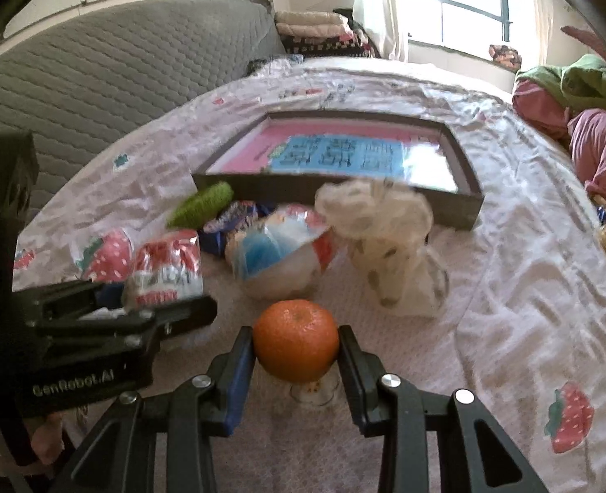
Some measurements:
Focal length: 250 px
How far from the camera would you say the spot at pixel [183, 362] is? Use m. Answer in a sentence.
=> I'd estimate 0.139 meters.
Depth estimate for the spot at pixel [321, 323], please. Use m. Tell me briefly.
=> Around 0.103 meters.
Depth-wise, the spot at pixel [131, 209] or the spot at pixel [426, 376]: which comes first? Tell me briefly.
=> Should be the spot at pixel [426, 376].
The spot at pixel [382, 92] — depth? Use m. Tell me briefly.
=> 0.544 meters or so.
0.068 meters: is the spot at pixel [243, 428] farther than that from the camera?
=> yes
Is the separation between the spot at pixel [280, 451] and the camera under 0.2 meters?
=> yes
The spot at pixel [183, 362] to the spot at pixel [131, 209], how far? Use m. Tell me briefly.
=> About 0.252 meters, straight-line.
